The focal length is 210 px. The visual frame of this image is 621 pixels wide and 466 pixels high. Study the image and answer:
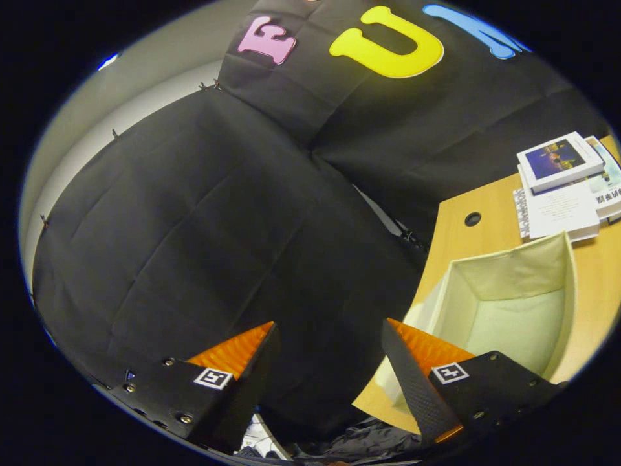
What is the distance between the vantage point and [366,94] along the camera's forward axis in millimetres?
554

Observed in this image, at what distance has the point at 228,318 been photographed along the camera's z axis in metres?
0.596

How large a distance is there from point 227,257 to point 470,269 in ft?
2.145

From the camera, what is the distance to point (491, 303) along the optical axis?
0.284 m

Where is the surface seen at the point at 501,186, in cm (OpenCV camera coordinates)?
(59.2, -17.9, 44.8)

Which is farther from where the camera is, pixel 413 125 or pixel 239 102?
pixel 239 102

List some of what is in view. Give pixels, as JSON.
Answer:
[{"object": "box", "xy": [512, 311]}, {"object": "wooden table", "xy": [608, 272]}]

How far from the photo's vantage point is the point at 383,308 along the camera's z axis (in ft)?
2.750

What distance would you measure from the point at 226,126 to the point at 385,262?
980mm

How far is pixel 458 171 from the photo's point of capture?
1.943 ft

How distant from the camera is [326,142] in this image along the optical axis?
2.730 ft

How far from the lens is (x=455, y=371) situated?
5.3cm

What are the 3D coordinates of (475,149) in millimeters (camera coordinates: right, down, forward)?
(526, -324, 487)

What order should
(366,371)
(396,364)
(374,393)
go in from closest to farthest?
(396,364)
(374,393)
(366,371)

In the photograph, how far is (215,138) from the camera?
2.361ft

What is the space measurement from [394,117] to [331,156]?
36.6 centimetres

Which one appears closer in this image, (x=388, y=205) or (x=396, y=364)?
(x=396, y=364)

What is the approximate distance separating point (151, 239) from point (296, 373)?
2.425 feet
